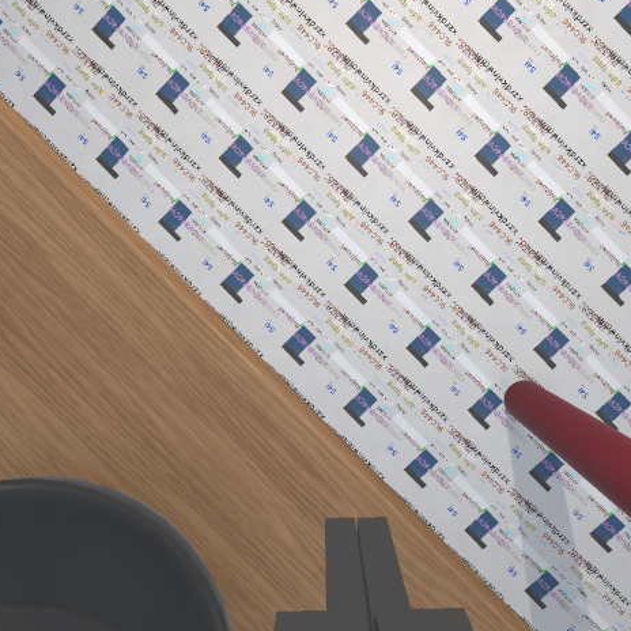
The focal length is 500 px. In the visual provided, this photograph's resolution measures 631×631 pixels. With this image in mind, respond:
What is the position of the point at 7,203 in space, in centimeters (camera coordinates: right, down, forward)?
(-17.7, -6.5, 29.1)

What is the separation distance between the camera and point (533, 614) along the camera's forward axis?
114.5cm

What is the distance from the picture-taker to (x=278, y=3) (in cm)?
109.1

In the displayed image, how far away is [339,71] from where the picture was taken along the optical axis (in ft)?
3.58

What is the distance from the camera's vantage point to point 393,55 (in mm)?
1079

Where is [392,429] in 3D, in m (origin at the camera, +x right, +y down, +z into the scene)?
(0.177, 0.262, 1.139)

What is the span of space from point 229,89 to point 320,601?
1077 mm

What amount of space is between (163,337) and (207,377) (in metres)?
0.03

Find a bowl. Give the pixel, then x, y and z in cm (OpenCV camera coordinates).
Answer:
(78,599), at (-14.3, 17.0, 30.1)

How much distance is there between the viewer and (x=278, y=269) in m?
1.13

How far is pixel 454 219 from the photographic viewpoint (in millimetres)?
1094

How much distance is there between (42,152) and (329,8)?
996mm

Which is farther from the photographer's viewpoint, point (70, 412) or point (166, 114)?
point (166, 114)

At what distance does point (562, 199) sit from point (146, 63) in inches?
38.15

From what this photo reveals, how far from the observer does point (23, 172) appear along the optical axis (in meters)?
0.29

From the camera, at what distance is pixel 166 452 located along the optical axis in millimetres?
295
